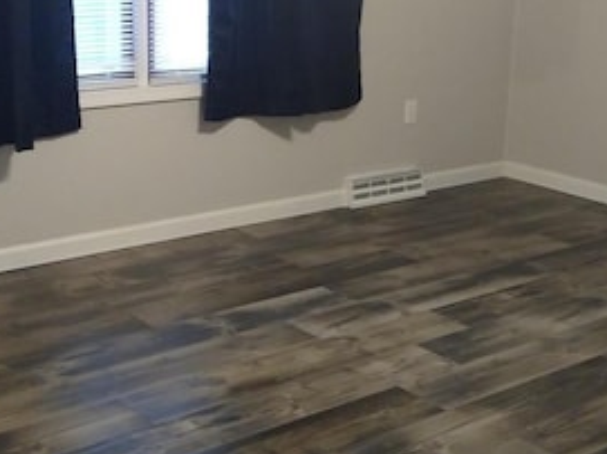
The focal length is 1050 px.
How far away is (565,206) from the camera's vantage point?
5188mm

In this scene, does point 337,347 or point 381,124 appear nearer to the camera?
point 337,347

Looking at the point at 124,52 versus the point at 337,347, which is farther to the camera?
the point at 124,52

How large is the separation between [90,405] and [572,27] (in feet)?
10.9

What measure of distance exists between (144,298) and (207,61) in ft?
3.63

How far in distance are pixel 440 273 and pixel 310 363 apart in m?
1.02

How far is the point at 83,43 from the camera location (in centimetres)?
406

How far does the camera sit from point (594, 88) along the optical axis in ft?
17.1

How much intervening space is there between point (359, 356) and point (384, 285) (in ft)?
2.22

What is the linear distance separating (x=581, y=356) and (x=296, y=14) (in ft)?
6.44

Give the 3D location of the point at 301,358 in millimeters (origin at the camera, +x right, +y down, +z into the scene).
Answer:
(-6, 419, 3372)

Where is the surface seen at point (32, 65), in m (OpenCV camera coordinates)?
(-0.98, -0.59, 3.80)

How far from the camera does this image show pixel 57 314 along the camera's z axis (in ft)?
12.0

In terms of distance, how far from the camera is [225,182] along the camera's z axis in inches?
181

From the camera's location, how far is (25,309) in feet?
12.1

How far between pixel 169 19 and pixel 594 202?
2386 mm

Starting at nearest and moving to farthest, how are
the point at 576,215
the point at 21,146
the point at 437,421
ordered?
the point at 437,421
the point at 21,146
the point at 576,215

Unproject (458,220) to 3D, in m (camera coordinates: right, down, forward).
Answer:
(0.73, -0.03, 4.91)

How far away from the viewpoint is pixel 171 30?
4.28 metres

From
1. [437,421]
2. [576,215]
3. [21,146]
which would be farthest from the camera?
[576,215]

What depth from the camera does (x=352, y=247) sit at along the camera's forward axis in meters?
4.46

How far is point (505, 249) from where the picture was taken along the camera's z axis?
451 cm

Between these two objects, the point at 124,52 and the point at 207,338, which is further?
the point at 124,52
